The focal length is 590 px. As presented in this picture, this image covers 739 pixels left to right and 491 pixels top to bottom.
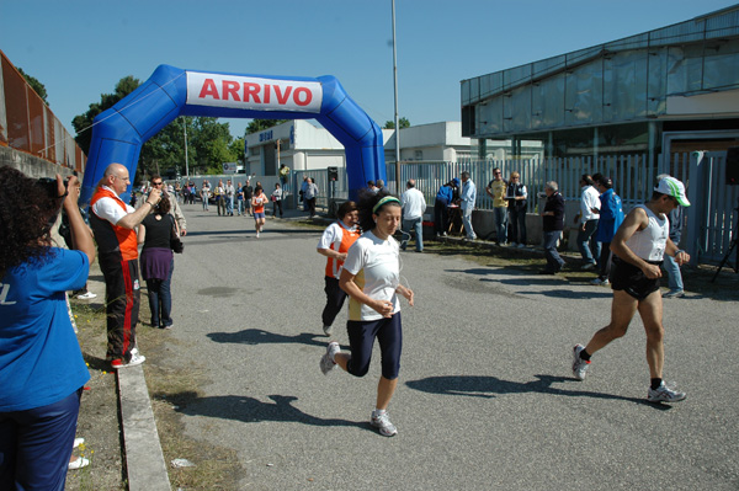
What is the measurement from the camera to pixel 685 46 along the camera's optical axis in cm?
1836

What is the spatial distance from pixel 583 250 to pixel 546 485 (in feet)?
25.9

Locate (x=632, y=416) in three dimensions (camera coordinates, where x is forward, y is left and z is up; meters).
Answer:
(4.35, -1.95, -1.27)

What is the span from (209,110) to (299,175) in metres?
16.5

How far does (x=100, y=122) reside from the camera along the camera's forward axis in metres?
13.0

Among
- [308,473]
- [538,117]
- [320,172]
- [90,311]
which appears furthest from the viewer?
[320,172]

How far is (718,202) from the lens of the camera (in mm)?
10258

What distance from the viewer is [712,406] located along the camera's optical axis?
4.48 meters

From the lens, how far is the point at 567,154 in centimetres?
2288

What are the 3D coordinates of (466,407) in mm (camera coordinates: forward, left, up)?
(4586, -757, -1273)

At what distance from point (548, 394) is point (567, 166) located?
9.99 metres

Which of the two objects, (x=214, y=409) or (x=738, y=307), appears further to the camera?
(x=738, y=307)

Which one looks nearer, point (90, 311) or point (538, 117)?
point (90, 311)

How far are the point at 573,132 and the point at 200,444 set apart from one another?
21.4 meters

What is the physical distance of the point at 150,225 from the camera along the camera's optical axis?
271 inches

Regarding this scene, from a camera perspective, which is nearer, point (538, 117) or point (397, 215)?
point (397, 215)

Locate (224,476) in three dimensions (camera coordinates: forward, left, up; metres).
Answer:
(3.63, 0.90, -1.44)

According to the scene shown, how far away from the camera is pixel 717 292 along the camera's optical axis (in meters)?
8.77

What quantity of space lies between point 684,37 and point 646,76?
5.05ft

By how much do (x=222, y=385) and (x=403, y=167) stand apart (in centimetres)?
1529

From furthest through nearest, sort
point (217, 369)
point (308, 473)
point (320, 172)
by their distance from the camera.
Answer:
point (320, 172), point (217, 369), point (308, 473)

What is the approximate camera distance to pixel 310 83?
1628cm

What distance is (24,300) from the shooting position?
2.35 meters
